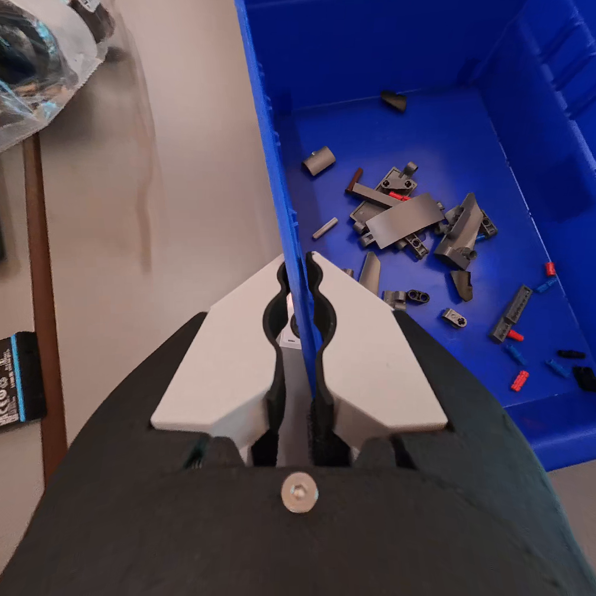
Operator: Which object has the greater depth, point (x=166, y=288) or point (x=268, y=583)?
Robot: Point (x=166, y=288).
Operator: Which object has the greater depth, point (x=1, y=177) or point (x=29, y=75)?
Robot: Point (x=1, y=177).
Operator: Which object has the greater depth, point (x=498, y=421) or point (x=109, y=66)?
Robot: Point (x=109, y=66).
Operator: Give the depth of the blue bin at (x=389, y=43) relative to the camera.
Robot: 20.6 centimetres.
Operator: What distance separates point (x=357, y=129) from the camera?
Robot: 24.1 centimetres.
